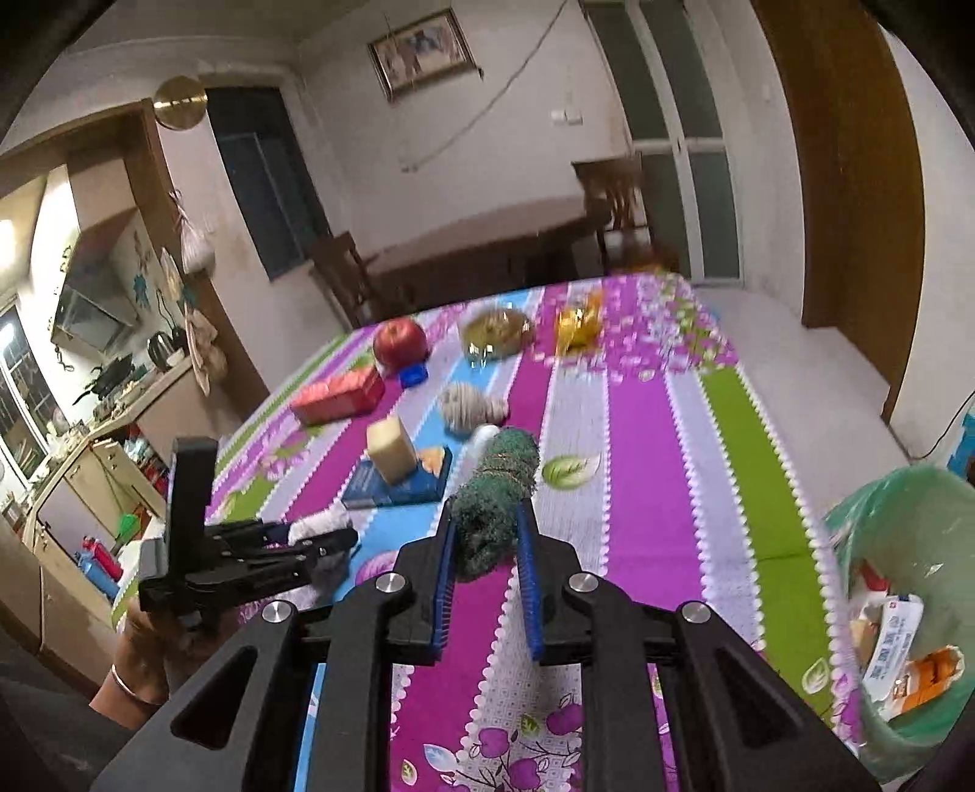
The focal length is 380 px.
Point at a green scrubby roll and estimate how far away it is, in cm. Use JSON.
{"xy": [497, 503], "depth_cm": 11.5}
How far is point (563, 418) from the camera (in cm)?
34.3
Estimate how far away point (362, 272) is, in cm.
216.0
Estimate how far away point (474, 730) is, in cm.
14.7
